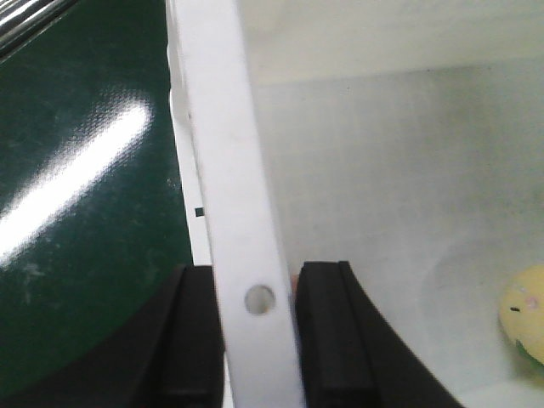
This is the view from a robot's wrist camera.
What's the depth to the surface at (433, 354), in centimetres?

31.9 centimetres.

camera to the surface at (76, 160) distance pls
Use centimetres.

39.3 centimetres.

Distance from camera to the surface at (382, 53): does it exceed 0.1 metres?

Yes.

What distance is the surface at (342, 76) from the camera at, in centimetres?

34.6 centimetres.

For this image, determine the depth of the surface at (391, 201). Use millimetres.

338 millimetres.

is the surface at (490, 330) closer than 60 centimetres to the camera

Yes.

